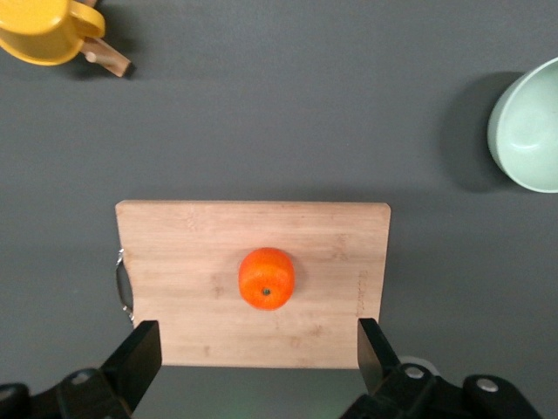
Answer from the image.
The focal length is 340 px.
Q1. Which would hide a smaller part of the camera image when carried close to the lens, the cutting board seen at (185, 248) or the orange seen at (266, 272)?
A1. The orange.

Q2. After turning the image a quarter turn counterclockwise, would the orange seen at (266, 272) sit below or above the yellow cup seen at (44, 32)?
A2. Above.

Q3. Is it a mistake to try to cover the orange seen at (266, 272) with a cloth cut exactly to the outline of the cutting board seen at (185, 248)?
A3. No.

